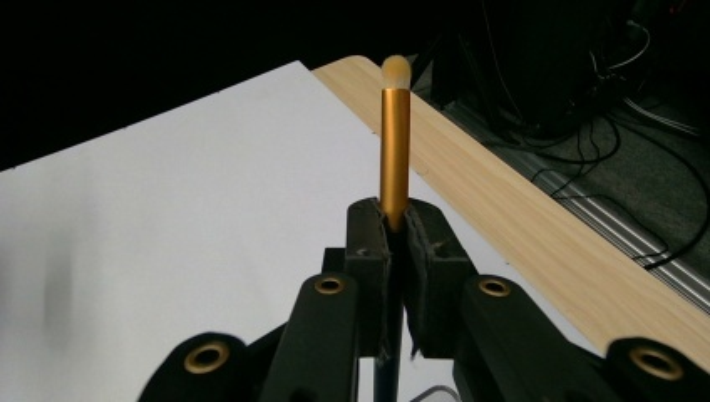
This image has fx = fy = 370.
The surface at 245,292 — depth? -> Around 295 mm
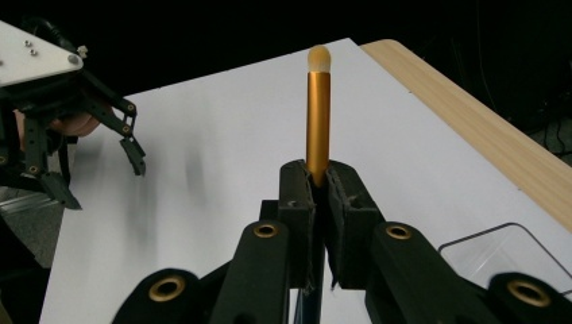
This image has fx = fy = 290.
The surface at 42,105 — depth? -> Around 253 mm
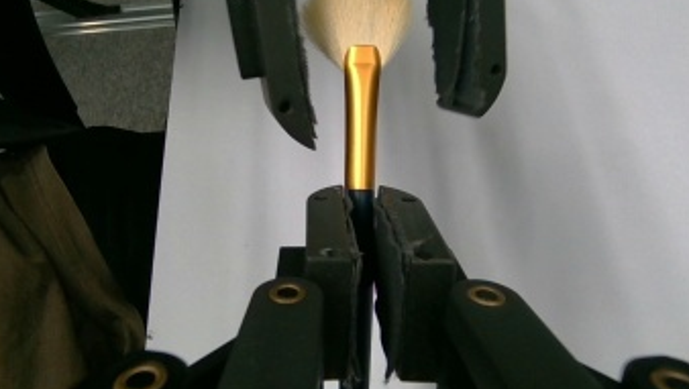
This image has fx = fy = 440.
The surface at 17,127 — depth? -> Around 318 mm
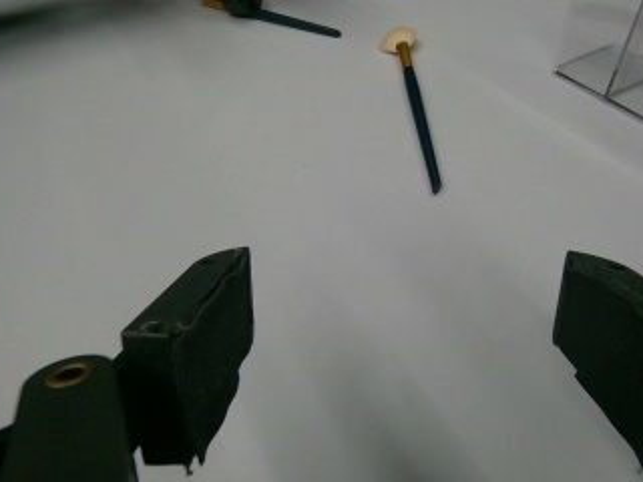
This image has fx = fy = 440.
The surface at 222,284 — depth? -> Around 83 mm
